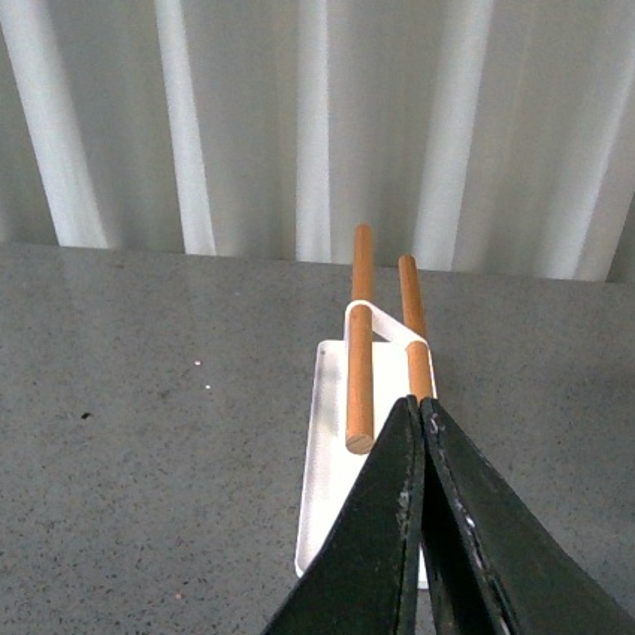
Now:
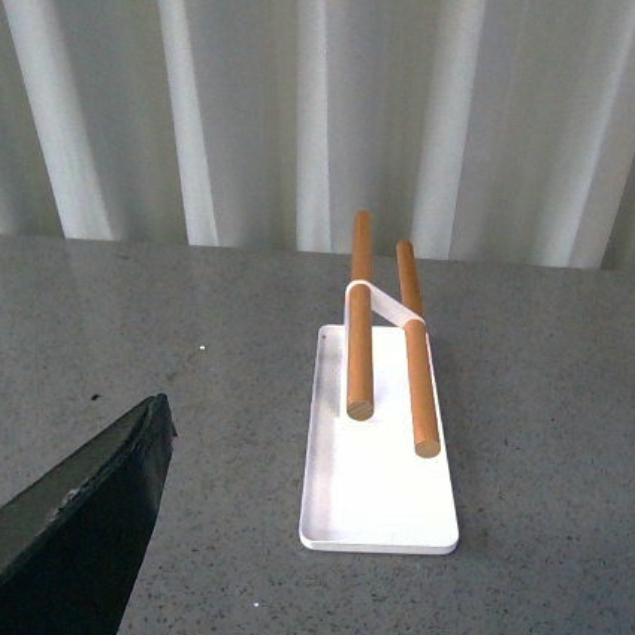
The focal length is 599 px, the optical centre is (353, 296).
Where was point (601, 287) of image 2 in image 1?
[607, 301]
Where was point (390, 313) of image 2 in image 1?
[392, 333]
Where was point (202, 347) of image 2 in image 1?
[197, 362]
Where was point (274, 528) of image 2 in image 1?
[269, 559]
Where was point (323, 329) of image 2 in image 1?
[322, 344]
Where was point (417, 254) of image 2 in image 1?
[420, 266]
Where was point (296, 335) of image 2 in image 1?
[294, 350]
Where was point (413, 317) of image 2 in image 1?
[415, 339]
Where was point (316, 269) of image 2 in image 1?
[315, 280]
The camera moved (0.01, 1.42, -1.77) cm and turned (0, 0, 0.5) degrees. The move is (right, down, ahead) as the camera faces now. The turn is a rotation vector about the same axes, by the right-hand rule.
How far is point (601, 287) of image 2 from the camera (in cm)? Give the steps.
In image 1: (607, 301)
Lens distortion: small
Corrected for the turn = (607, 301) rotated by (0, 0, -0.5) degrees = (607, 299)
Disparity in y = 299 - 287 = 12 px
Pixels from centre = 299 - 296 = 3 px
Depth = (focal length × move down - pixels from centre × move ahead) / disparity = (599 × 1.42 - 3 × (-1.77)) / 12 = (850.58 - (-5.31)) / 12 = 855.89 / 12 = 71.3 cm
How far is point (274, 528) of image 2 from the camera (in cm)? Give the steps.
In image 1: (269, 559)
Lens distortion: small
Corrected for the turn = (269, 559) rotated by (0, 0, -0.5) degrees = (271, 560)
Disparity in y = 560 - 528 = 32 px
Pixels from centre = 560 - 296 = 264 px
Depth = (focal length × move down - pixels from centre × move ahead) / disparity = (599 × 1.42 - 264 × (-1.77)) / 32 = (850.58 - (-467.28)) / 32 = 1317.86 / 32 = 41.2 cm
